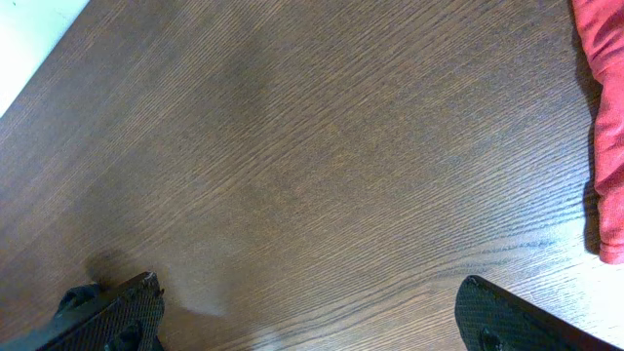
Centering the claw on the cloth at (599, 20) means moving it 18.2 centimetres right and 7.7 centimetres up.
The forward distance from the fingertips along the gripper's axis to the cloth at (599, 20) is 15.0 centimetres.
